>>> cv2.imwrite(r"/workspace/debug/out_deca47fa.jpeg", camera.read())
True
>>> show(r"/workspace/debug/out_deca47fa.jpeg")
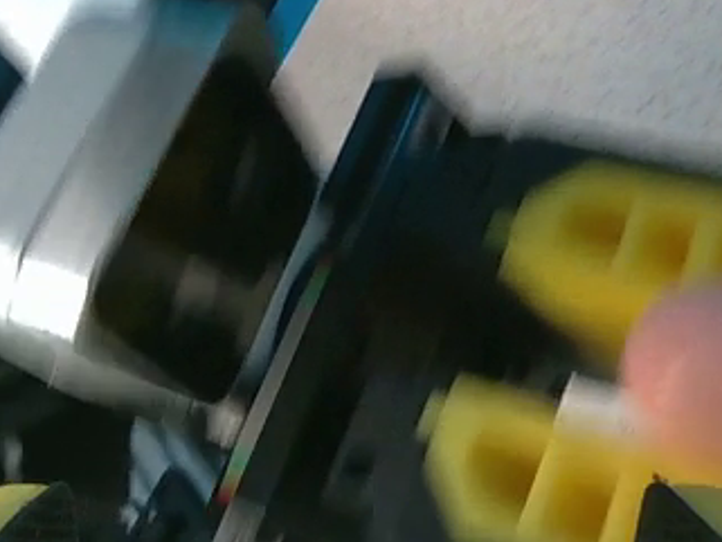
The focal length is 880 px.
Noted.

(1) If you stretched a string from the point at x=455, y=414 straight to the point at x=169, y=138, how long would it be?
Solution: 5.6 centimeters
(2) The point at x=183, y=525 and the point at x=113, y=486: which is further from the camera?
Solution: The point at x=183, y=525
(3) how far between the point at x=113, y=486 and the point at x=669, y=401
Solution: 18.6 centimeters
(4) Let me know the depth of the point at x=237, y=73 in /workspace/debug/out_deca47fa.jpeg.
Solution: 10.2 centimeters
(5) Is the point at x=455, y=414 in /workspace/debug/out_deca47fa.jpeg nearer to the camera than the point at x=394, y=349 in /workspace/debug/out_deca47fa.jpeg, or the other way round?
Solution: The point at x=455, y=414 in /workspace/debug/out_deca47fa.jpeg
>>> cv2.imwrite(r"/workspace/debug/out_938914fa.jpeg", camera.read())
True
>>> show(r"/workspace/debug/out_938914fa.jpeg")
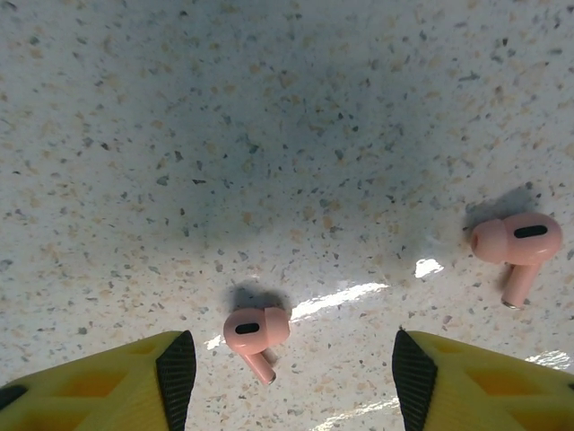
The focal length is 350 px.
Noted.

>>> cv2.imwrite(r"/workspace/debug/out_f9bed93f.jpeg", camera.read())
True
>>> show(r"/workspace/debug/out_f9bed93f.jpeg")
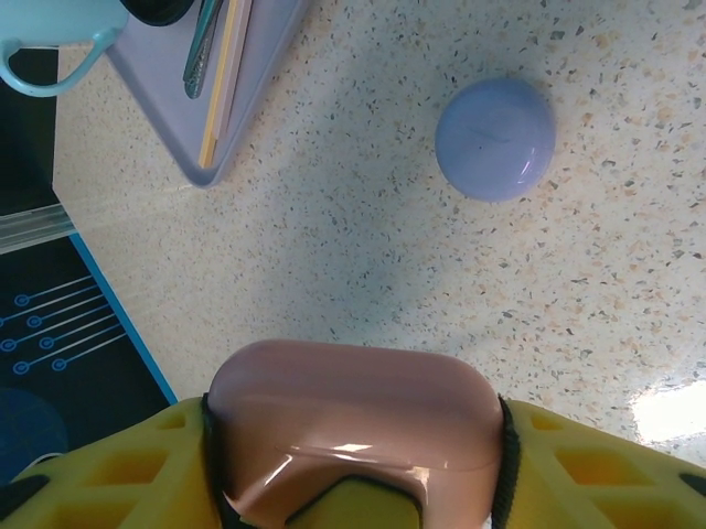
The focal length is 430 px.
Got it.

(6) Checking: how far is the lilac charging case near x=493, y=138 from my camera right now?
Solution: 16.9 centimeters
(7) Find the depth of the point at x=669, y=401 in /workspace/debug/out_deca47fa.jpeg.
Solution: 10.9 centimeters
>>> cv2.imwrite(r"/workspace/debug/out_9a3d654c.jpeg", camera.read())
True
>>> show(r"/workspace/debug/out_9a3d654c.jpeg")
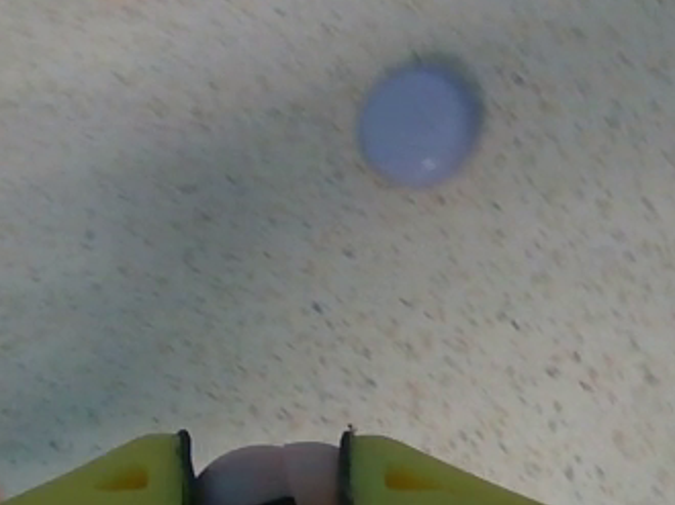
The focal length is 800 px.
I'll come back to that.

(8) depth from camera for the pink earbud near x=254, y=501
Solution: 8.6 centimeters
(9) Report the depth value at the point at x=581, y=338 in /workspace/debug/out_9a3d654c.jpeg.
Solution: 29.8 centimeters
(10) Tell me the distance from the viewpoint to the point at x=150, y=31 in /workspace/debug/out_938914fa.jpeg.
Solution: 10.1 centimeters
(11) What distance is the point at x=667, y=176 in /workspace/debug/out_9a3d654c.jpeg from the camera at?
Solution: 29.4 centimeters
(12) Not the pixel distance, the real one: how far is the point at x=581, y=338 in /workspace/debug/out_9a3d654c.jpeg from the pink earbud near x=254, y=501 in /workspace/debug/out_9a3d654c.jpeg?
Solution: 23.2 centimeters
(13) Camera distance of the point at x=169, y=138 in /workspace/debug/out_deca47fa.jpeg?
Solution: 9.4 centimeters
